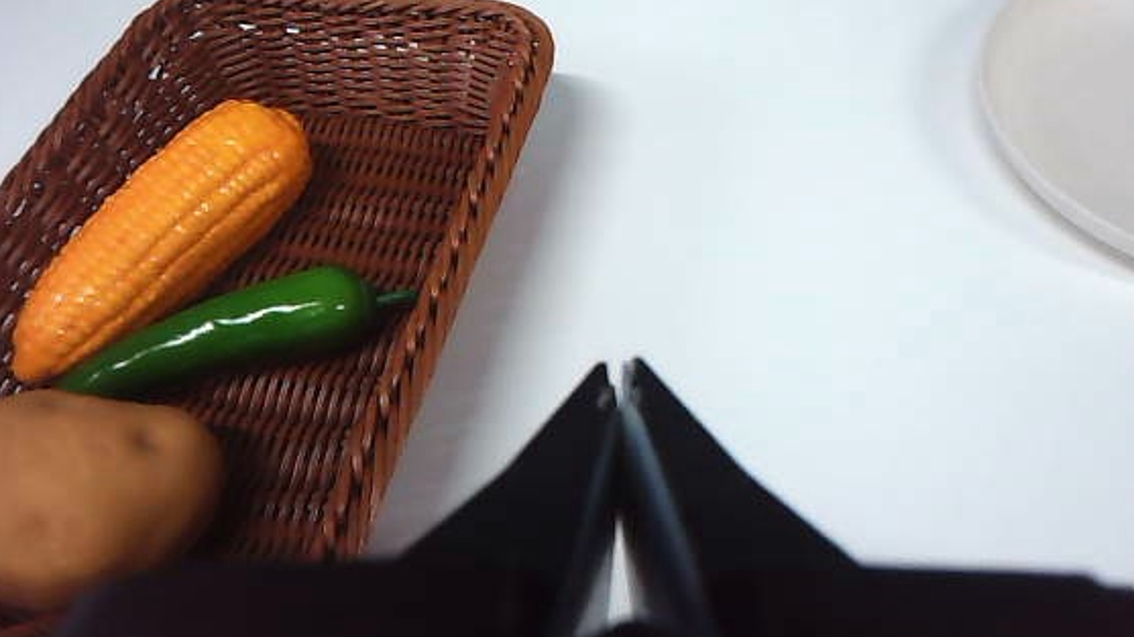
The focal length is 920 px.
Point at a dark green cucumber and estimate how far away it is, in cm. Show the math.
Pixel: (229, 326)
Edges: (223, 295), (244, 369)
Apparent size = sqrt((244 - 223)^2 + (369 - 295)^2) = 77 px
Actual size: about 2.9 cm
Distance = focal length * actual size / apparent size = 920 * 2.9 / 77 = 34.6 cm
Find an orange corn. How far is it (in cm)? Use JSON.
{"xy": [163, 235], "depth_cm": 34.5}
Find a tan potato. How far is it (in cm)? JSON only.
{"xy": [66, 487], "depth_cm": 26.4}
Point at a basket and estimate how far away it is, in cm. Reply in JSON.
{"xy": [432, 51], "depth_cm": 41.5}
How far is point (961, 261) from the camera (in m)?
0.378
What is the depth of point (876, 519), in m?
0.314
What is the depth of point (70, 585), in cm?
25.7
